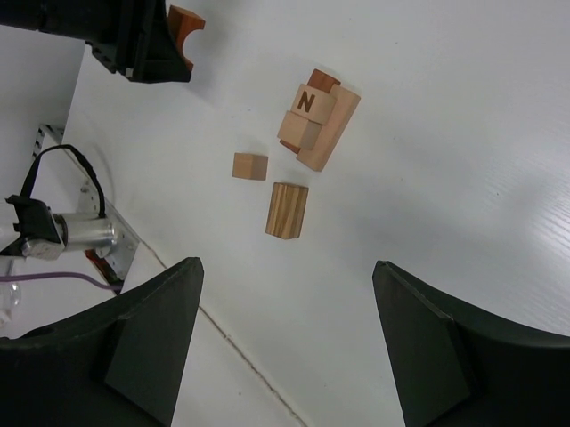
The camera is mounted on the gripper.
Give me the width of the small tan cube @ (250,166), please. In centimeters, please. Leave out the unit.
4.1

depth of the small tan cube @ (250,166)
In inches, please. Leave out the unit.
16.1

